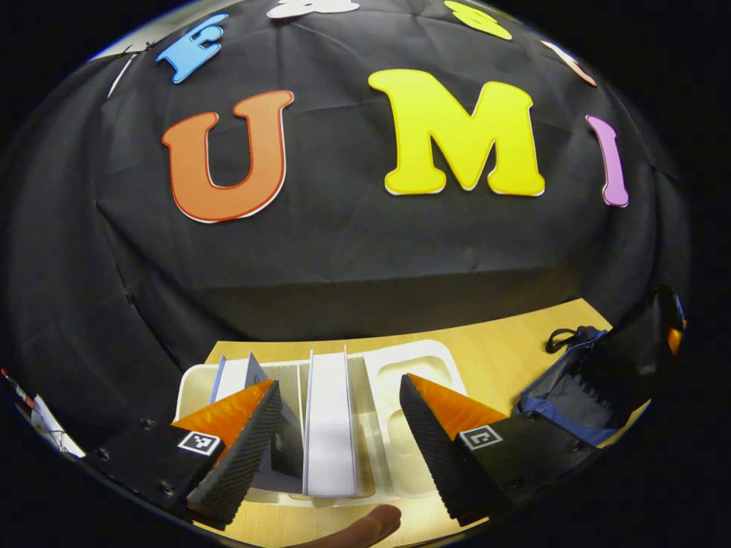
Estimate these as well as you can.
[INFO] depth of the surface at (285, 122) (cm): 32.8
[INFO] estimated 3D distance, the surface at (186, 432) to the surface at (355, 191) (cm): 42.1
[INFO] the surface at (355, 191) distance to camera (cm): 39.8
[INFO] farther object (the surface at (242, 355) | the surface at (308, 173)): surface at (242, 355)
